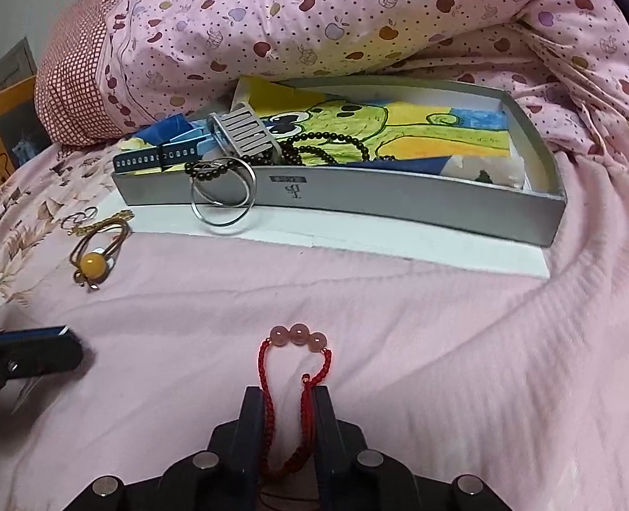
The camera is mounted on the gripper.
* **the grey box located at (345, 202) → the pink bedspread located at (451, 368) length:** 11.6 centimeters.
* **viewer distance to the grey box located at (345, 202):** 19.6 centimeters.
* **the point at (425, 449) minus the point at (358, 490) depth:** 2.6 centimeters.
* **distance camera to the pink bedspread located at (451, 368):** 11.3 centimeters.
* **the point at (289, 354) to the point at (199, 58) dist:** 35.7 centimeters.
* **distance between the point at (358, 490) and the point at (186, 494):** 4.1 centimeters.
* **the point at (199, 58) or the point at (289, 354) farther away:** The point at (199, 58).
